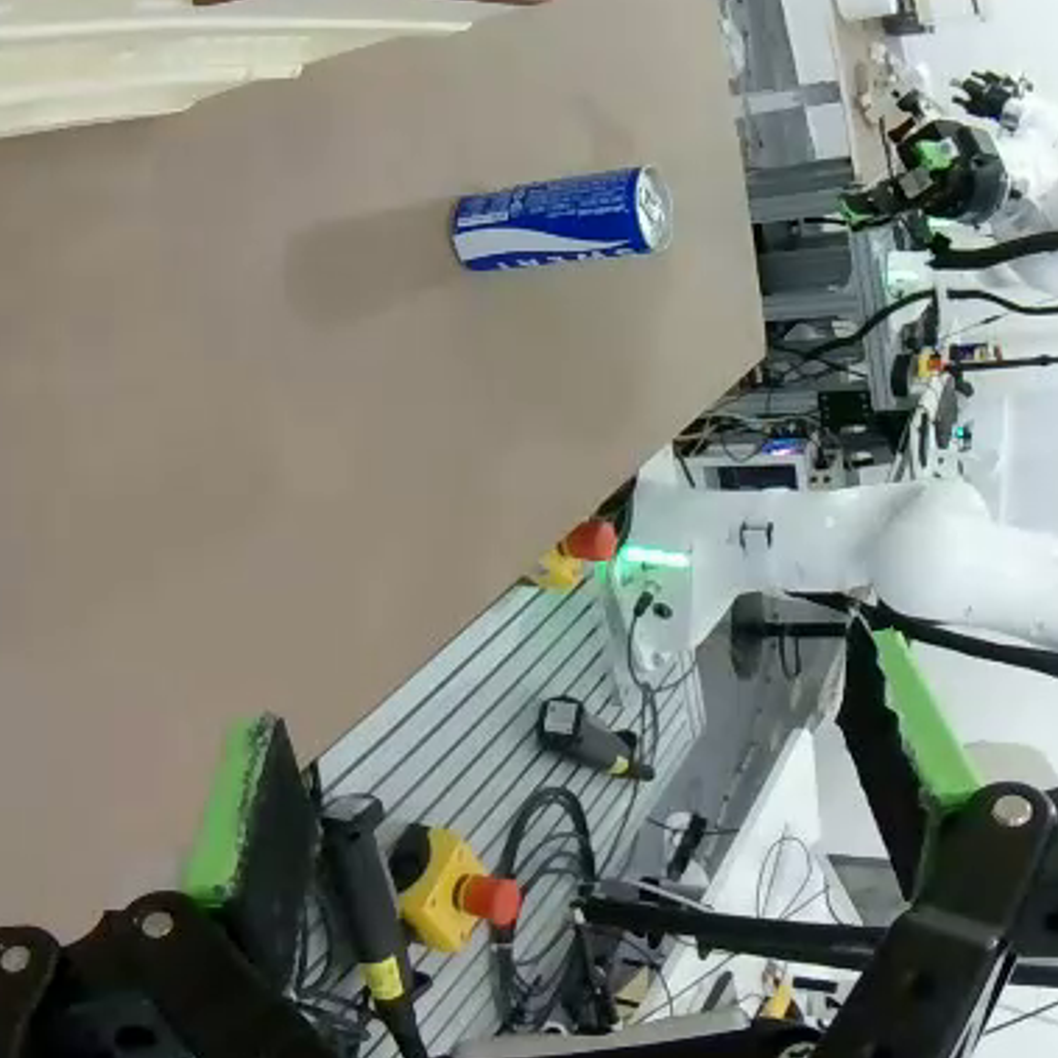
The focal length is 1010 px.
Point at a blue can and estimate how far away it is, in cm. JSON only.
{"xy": [601, 216], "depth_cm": 58.2}
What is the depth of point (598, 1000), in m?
0.946
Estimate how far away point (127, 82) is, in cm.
32.7
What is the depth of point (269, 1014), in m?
0.087
